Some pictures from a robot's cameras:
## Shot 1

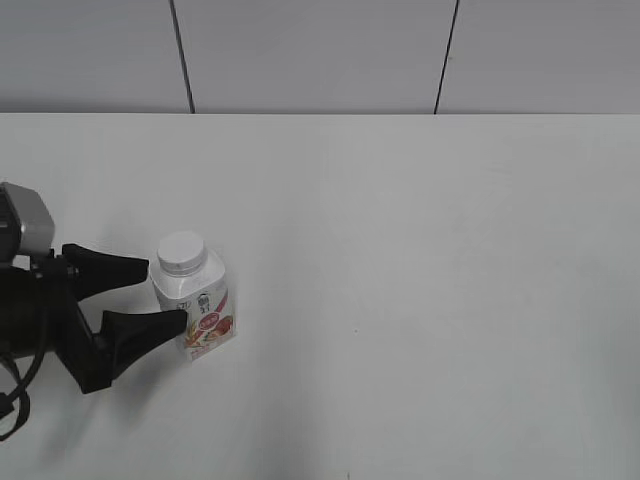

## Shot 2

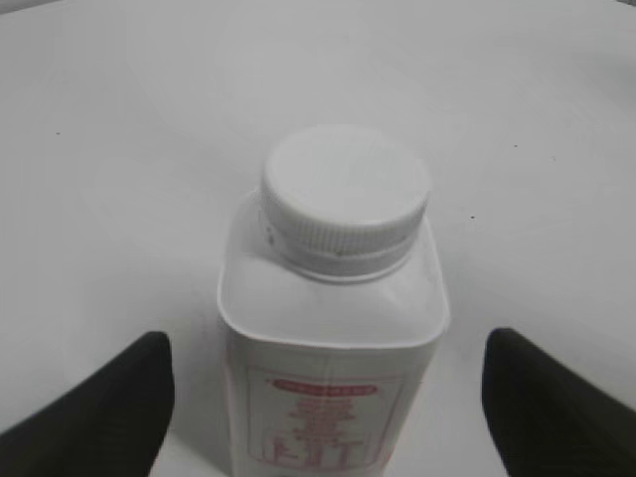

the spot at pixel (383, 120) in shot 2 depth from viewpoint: 33.4 cm.
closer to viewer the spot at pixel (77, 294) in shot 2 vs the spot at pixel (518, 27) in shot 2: The spot at pixel (77, 294) in shot 2.
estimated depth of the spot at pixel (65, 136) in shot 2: 28.3 cm.
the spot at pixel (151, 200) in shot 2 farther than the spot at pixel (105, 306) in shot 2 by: 4.9 cm.
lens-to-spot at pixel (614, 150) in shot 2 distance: 33.6 cm.
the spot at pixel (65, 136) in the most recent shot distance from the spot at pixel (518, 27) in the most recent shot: 42.2 cm.
